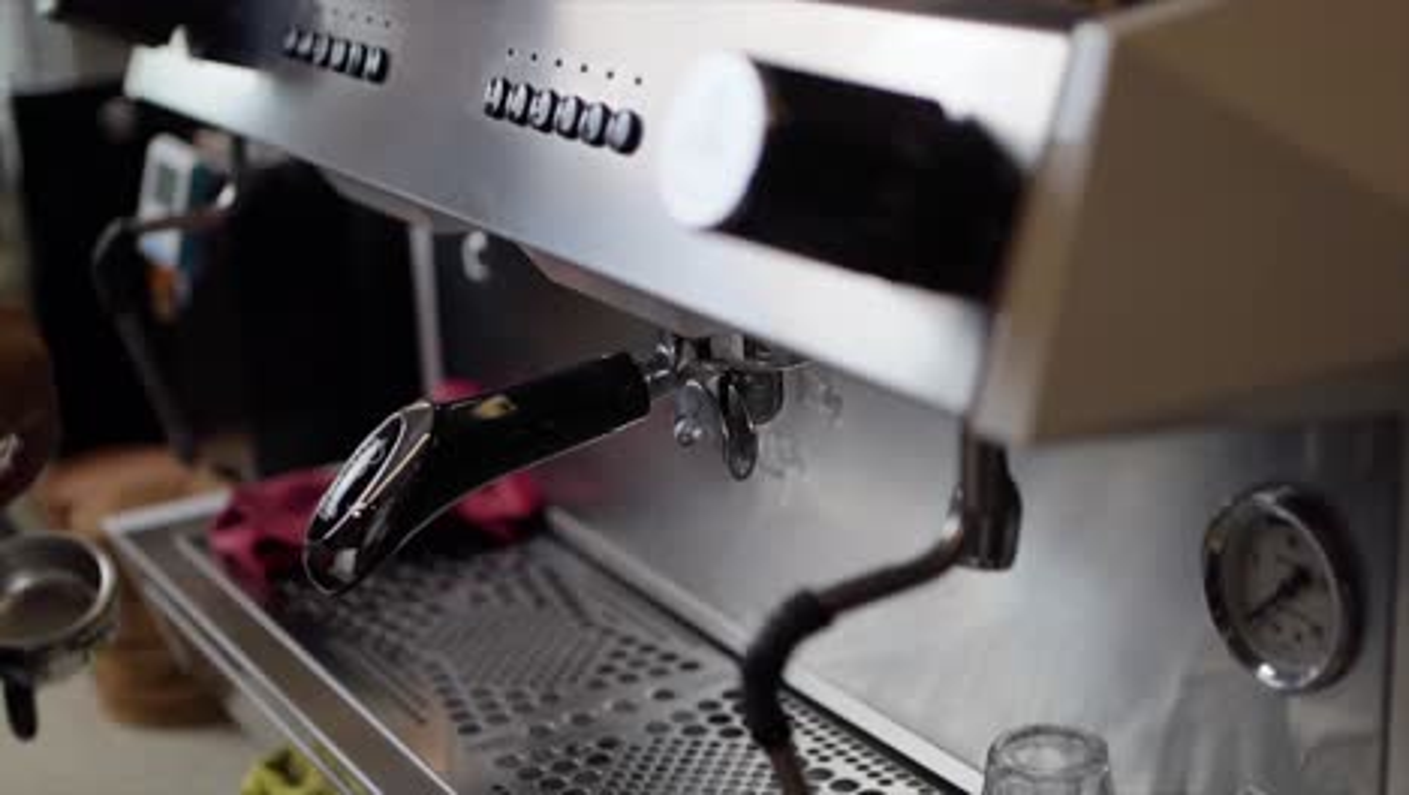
Along the viewing direction, how far away is the round gauge dial at 1284,588? Use cm. No need to be exact.
Answer:
about 89 cm
depth check: the row of buttons at 564,115 vs the black dial at 838,173, which is farther
Answer:
the row of buttons
Guess how far the pink cloth at 296,498 is from the lens. Use cm. No need to be exact.
Answer:
about 132 cm
Under 100 cm from the camera, the spot at pixel 1290,323? Yes or no?
Answer:
yes
